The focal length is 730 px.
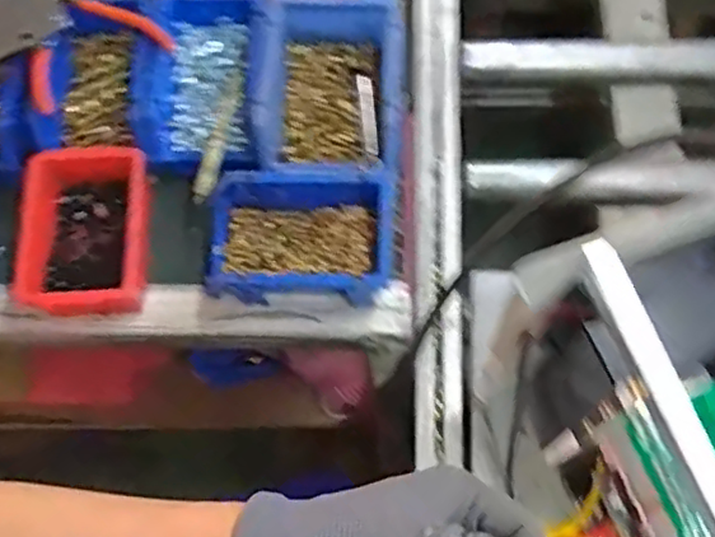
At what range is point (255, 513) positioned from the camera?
0.316m

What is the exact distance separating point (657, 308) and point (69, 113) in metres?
0.561

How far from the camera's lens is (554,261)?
36.3 centimetres

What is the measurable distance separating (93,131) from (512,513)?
0.557 metres

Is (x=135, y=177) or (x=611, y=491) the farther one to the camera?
(x=135, y=177)

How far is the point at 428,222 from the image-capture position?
27.98 inches

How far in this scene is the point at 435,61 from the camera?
776mm

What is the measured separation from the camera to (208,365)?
0.894m

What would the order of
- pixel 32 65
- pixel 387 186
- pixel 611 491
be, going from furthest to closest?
1. pixel 32 65
2. pixel 387 186
3. pixel 611 491

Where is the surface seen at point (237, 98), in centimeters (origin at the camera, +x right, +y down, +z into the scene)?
(-10.9, -15.5, 70.1)

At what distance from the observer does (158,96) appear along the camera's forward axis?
0.695m

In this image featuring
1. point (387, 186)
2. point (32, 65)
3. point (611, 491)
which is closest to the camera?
point (611, 491)

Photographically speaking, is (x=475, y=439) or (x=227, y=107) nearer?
(x=475, y=439)

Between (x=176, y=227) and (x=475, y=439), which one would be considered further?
(x=176, y=227)

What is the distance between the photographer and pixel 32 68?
68.6 cm

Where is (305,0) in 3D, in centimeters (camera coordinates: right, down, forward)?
(-4.6, -24.9, 71.2)

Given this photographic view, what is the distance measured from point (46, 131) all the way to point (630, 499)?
58.3cm

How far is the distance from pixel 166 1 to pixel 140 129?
13.6 cm

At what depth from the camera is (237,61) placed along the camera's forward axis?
0.726m

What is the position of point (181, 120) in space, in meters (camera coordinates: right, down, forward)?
(-0.162, -0.136, 0.707)

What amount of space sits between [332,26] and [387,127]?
0.404 feet

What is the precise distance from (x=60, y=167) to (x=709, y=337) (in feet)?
1.825

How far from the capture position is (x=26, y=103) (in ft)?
2.297
